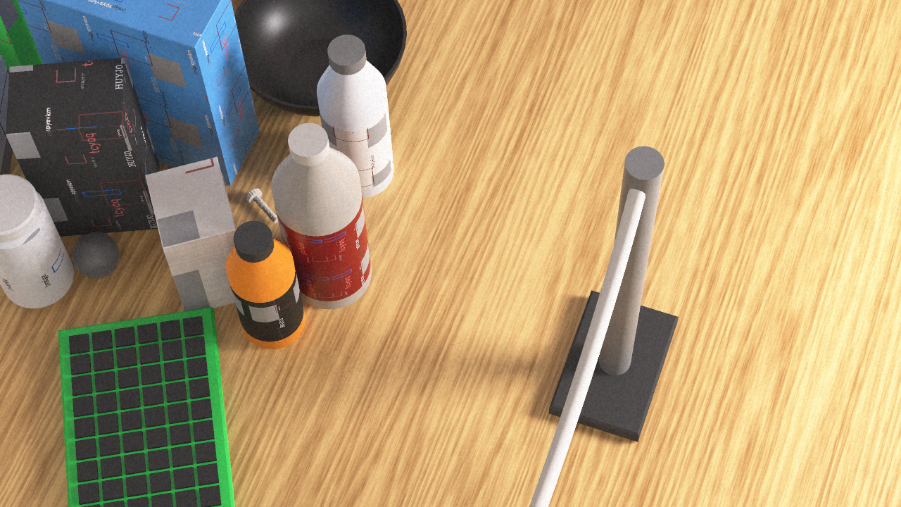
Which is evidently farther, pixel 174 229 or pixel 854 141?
pixel 854 141

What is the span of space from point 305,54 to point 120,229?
0.239 m

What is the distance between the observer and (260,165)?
152.3cm

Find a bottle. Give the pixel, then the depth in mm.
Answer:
(357, 113), 1390 mm

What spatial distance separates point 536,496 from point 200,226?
0.385 metres

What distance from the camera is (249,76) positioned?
153.2cm

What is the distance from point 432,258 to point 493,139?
0.431 ft

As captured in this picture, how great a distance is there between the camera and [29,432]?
1.405 metres

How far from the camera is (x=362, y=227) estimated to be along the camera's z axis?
1379 mm

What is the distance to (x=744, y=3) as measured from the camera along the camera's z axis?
1597 mm

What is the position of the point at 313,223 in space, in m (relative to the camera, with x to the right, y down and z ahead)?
(-0.106, -0.023, 1.324)

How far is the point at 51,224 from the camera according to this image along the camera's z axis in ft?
4.575

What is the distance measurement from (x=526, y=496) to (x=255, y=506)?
21.7 cm

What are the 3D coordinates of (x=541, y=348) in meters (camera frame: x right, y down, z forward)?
(0.076, 0.079, 1.432)

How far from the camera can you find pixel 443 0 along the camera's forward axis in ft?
5.267

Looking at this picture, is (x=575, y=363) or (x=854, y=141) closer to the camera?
(x=575, y=363)

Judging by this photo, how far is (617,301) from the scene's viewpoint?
50.76 inches

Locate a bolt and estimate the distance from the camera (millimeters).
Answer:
(257,199), 1495 millimeters
